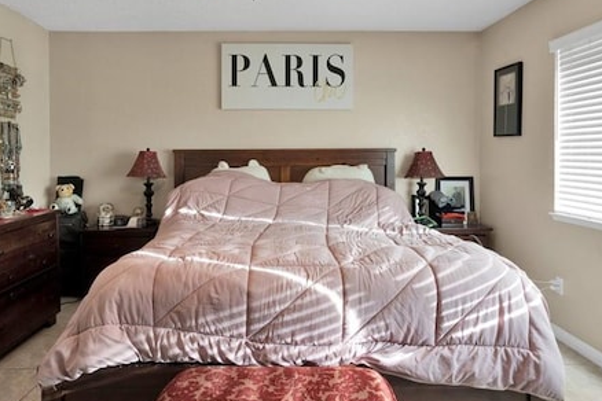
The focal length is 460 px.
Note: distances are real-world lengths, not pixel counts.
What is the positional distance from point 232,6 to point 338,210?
1.75 meters

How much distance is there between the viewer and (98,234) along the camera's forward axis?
374 centimetres

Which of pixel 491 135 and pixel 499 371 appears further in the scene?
pixel 491 135

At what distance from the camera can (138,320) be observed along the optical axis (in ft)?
5.74

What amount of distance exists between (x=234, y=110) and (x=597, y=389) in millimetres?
3227

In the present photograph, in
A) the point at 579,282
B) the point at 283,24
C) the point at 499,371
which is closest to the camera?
the point at 499,371

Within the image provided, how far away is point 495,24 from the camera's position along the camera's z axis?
159 inches

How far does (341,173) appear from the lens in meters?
3.86

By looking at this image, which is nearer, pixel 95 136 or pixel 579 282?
pixel 579 282

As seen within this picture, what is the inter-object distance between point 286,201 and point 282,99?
117 centimetres

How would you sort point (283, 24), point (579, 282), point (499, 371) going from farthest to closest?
point (283, 24) > point (579, 282) > point (499, 371)

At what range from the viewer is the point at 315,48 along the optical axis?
4116mm

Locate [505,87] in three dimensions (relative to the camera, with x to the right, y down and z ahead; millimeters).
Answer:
(1668, -938, 3883)

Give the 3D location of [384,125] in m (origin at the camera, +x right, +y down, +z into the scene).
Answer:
(0.75, -0.69, 4.26)

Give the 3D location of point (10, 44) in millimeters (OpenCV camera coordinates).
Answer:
(-2288, -1228, 3366)

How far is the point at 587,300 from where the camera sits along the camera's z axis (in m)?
3.02

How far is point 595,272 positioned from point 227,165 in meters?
2.77

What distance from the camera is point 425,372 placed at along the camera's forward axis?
182 cm

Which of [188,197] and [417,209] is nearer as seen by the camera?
[188,197]

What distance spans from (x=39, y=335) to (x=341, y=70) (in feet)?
10.7

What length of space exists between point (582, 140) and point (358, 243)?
1.67 m

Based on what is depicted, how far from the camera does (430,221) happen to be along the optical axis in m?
4.03

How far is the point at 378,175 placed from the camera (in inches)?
165
